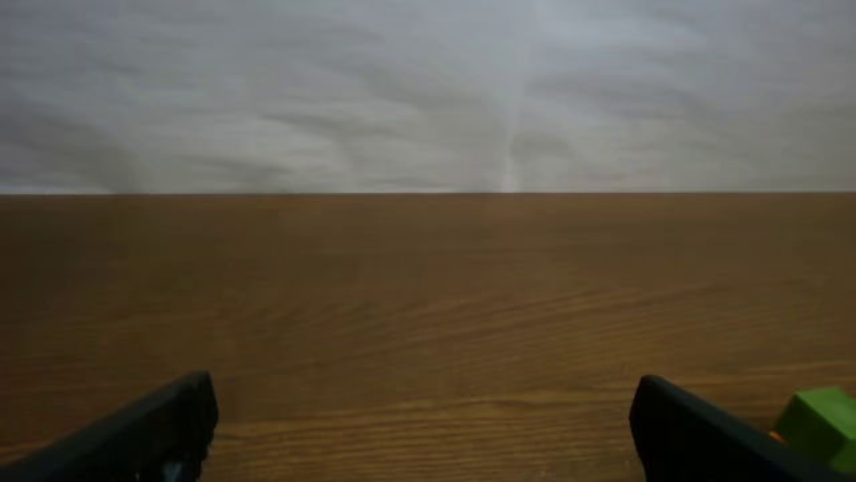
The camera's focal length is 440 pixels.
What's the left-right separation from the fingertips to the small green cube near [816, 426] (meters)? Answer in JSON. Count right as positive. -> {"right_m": 0.208}
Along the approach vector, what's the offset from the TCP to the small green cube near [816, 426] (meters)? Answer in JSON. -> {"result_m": 0.106}
